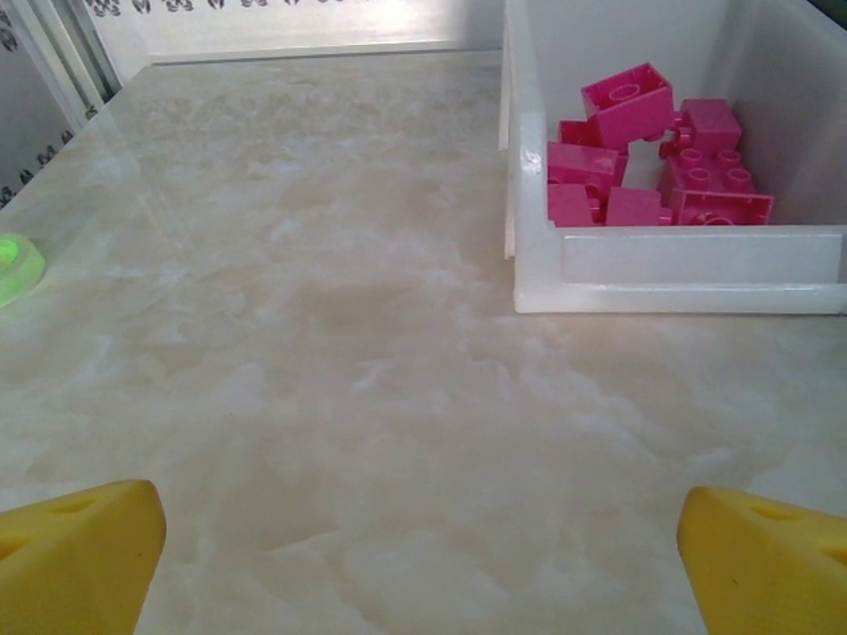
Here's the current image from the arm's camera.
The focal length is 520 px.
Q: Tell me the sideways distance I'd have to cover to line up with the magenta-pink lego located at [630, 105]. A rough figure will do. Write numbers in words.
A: Right: four inches.
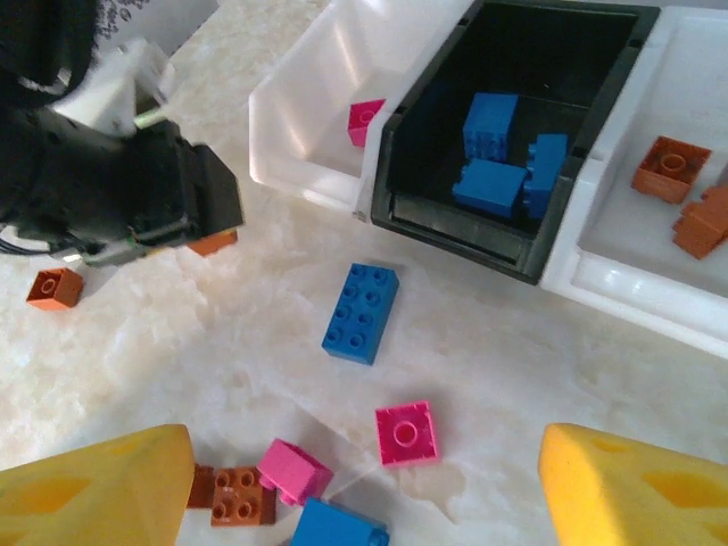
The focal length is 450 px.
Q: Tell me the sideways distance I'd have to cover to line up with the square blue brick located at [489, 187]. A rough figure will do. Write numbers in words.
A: Right: three inches.
